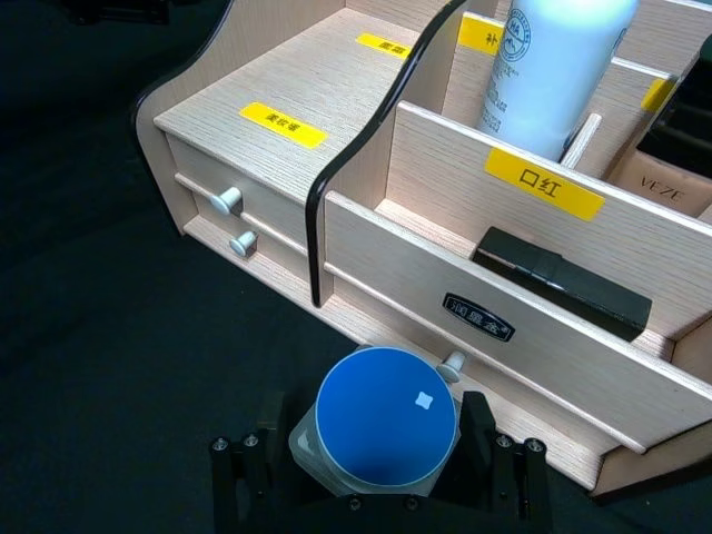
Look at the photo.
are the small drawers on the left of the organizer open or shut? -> shut
whether the point at (444, 298) is farther from the viewer than the point at (114, 229)
Answer in JSON. -> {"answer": false}
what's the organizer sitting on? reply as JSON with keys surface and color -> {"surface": "cloth", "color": "black"}
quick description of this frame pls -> A black gripper holds a cup with a blue interior in front of a light wood-grain organizer with yellow labels, small drawers and a few cosmetics in its compartments.
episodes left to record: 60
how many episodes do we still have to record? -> There are 60 episodes left to record.
